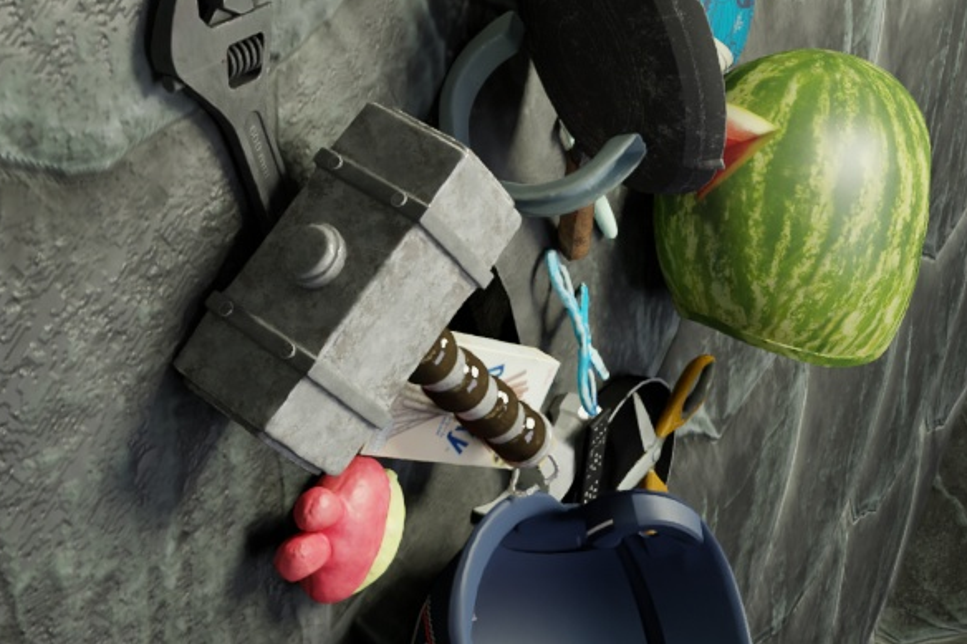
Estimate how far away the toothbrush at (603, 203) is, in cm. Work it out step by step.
Opposite edges: (559, 122), (609, 240)
True size across the line of sight ≈ 9.5 cm
Size in pixels = sqrt((609 - 559)^2 + (240 - 122)^2) = 128 px
Focal length ≈ 1520 px
Distance = focal length * true size / size in pixels = 1520 * 9.5 / 128 = 112.8 cm
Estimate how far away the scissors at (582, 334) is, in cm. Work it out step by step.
Opposite edges: (553, 249), (595, 417)
True size across the line of sight ≈ 12.9 cm
Size in pixels = sqrt((595 - 553)^2 + (417 - 249)^2) = 173 px
Distance = focal length * true size / size in pixels = 1520 * 12.9 / 173 = 113.3 cm
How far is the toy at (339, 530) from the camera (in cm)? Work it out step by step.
Opposite edges: (392, 470), (307, 594)
True size across the line of sight ≈ 9.0 cm
Size in pixels = sqrt((392 - 307)^2 + (594 - 470)^2) = 150 px
Distance = focal length * true size / size in pixels = 1520 * 9.0 / 150 = 91.2 cm
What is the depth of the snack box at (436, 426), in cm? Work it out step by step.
Opposite edges: (364, 453), (559, 365)
True size across the line of sight ≈ 13.6 cm
Size in pixels = sqrt((559 - 364)^2 + (453 - 365)^2) = 214 px
Distance = focal length * true size / size in pixels = 1520 * 13.6 / 214 = 96.6 cm
